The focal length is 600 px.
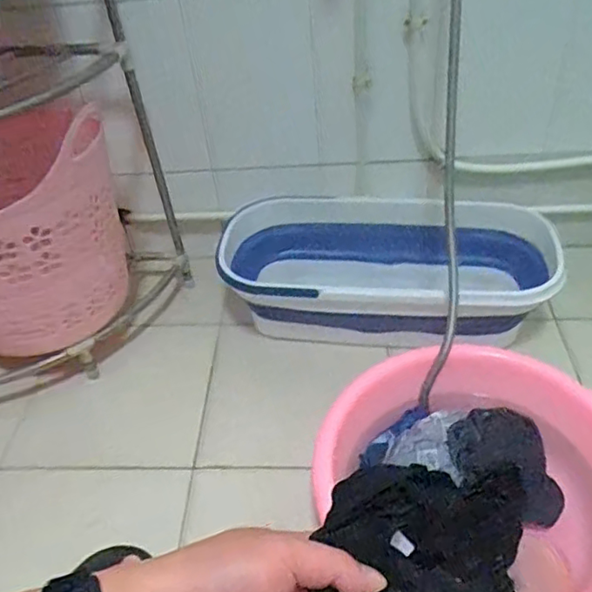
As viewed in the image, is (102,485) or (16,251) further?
(102,485)

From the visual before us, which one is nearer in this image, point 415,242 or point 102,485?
point 102,485

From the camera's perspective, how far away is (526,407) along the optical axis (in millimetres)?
796

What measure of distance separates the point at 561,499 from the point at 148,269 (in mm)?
811

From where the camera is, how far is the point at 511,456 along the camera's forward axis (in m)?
0.772

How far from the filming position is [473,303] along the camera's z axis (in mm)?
860

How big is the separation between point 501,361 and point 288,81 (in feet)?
2.131

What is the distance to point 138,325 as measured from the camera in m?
1.110

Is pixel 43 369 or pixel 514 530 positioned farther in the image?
pixel 43 369

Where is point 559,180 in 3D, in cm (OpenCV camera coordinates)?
(45.8, -20.1, 105.0)

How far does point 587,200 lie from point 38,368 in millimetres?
984

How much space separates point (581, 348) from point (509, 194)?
0.289m

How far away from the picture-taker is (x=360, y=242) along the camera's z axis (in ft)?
3.568

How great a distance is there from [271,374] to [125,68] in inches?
20.84

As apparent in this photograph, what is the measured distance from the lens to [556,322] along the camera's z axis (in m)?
1.041

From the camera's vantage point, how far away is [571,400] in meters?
0.764

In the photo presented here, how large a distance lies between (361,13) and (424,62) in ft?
0.420

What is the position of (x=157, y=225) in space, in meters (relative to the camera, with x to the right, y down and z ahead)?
(-0.271, -0.137, 1.184)

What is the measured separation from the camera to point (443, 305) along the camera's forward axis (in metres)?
0.875

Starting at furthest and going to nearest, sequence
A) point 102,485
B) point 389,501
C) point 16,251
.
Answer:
point 102,485
point 16,251
point 389,501

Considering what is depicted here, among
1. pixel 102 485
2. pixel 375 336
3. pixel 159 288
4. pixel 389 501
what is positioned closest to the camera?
pixel 389 501

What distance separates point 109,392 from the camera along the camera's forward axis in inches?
40.23

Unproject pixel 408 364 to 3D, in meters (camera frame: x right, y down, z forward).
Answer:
(0.152, 0.092, 0.812)
